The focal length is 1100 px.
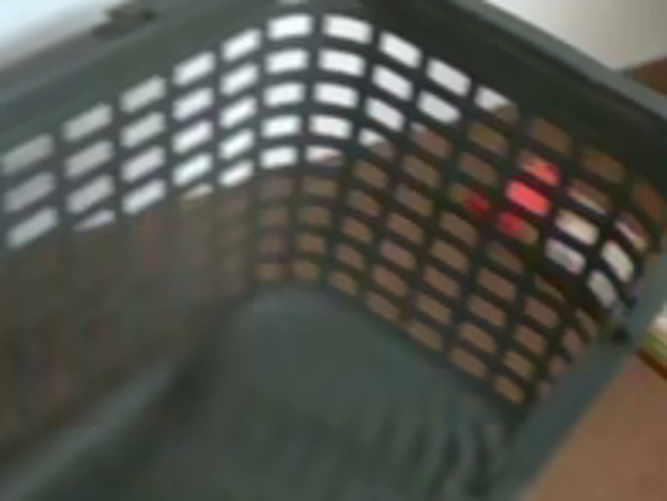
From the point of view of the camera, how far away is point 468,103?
2.081ft

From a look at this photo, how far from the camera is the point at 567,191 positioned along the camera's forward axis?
2.012 ft

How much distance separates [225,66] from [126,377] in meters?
0.20

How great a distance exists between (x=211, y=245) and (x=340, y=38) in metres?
0.15

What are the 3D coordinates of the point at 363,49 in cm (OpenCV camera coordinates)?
(2.0, -12.1, 66.3)

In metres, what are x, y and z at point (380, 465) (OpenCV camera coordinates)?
(0.032, 0.131, 0.689)

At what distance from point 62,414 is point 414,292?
0.746 feet

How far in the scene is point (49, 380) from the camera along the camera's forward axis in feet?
2.12

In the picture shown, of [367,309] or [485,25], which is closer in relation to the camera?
[485,25]

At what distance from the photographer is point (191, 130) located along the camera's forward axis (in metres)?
0.66

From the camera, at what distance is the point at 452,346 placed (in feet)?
2.44

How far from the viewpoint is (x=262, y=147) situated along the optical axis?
69.5 cm

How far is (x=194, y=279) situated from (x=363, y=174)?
130mm

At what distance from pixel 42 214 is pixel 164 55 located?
0.329 ft

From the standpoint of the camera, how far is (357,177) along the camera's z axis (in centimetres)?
71.9

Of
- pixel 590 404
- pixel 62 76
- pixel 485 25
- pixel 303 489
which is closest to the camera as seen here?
pixel 590 404

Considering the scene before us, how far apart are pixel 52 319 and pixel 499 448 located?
282mm

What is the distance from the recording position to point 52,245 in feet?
1.93

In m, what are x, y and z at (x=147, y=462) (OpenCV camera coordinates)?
(-0.104, 0.121, 0.674)

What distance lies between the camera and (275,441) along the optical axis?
693mm

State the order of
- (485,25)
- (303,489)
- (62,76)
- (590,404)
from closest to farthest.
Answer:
(590,404) → (62,76) → (485,25) → (303,489)

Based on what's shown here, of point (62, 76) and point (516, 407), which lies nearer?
point (62, 76)
